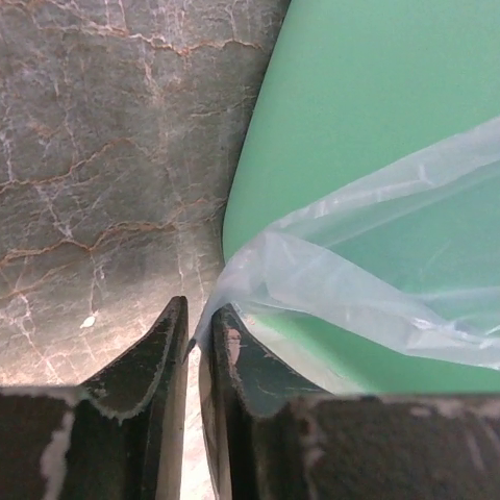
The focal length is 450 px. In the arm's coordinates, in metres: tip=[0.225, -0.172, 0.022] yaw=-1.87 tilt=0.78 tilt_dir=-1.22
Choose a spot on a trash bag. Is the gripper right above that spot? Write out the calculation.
Trash bag: pixel (461, 257)
Going straight down, the gripper lands at: (169, 288)
Gap right in the picture: about 0.044 m
Gap up in the picture: about 0.028 m
Picture right, in the arm's axes = (cos(yaw), sin(yaw)) = (cos(-1.87), sin(-1.87)) = (-0.295, -0.956)
Picture up, in the arm's axes = (-sin(yaw), cos(yaw)) = (0.956, -0.295)
Move = gap right * picture right + gap up * picture up = 0.044 * (-0.295, -0.956) + 0.028 * (0.956, -0.295) = (0.014, -0.050) m
New position = tip + move = (0.225, -0.172) + (0.014, -0.050) = (0.239, -0.222) m
Length of the move = sqrt(0.014^2 + (-0.050)^2) = 0.052 m
Lined up (within 0.02 m)? 0.052 >= 0.02, so no
